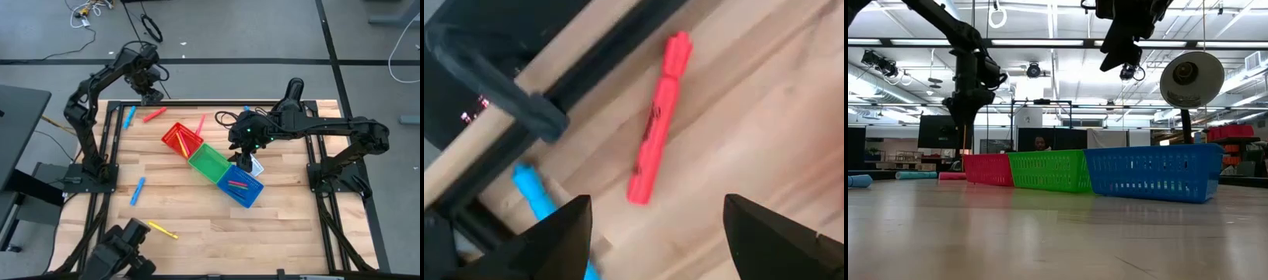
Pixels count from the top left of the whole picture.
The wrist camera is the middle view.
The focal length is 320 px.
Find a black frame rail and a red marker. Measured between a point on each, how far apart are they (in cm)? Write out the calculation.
Black frame rail: at (580, 84), depth ≈ 21.5 cm
Red marker: at (659, 118), depth ≈ 22.0 cm
Difference across the image ≈ 5.8 cm
Depth difference = 22.0 - 21.5 = 0.5 cm
Total distance = sqrt(difference across the image^2 + depth difference^2) = sqrt(5.8^2 + 0.5^2) = 5.8 cm
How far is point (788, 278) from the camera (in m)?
0.071
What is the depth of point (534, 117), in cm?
20.5
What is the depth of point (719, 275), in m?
0.276
